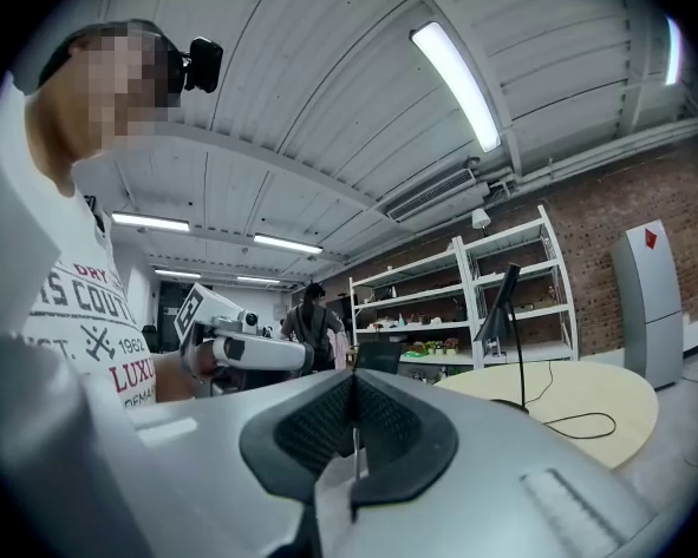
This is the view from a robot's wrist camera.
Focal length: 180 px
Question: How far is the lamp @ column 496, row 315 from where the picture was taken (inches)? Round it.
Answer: It's roughly 18 inches from the lens.

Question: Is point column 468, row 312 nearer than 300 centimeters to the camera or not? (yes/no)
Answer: yes

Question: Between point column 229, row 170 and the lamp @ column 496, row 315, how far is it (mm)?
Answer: It comes to 2604 millimeters.

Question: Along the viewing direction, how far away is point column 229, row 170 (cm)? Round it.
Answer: Roughly 167 centimeters from the viewpoint.

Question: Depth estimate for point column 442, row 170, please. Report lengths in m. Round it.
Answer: The depth is 1.88 meters.

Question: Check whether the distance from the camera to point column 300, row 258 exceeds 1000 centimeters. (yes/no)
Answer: no

